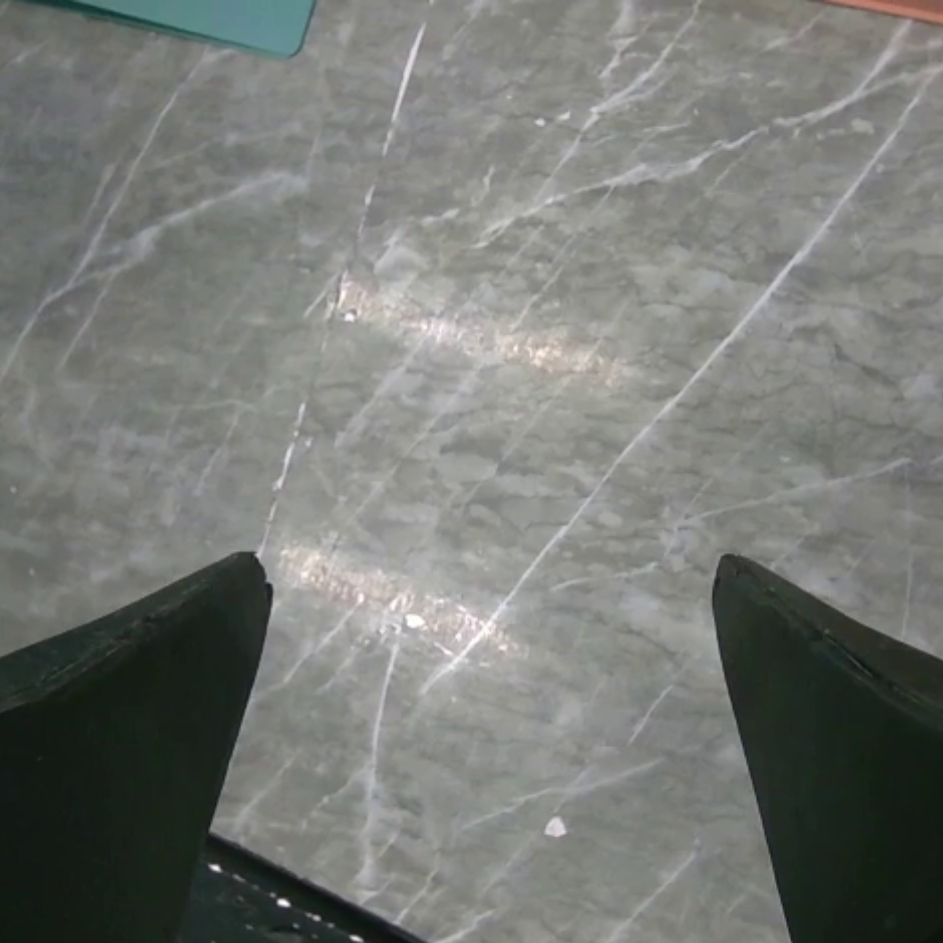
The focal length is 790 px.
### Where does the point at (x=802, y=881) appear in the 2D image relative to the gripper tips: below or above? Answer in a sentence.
The point at (x=802, y=881) appears below the gripper tips in the 2D image.

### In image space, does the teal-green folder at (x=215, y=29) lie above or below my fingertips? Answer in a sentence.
In the camera image, the teal-green folder at (x=215, y=29) is above the fingertips.

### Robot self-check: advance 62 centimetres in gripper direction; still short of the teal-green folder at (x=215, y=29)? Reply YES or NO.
NO.

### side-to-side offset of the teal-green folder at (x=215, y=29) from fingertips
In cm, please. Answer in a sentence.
Measured sideways from the fingers, the position of the teal-green folder at (x=215, y=29) is 14.6 centimetres to the left.

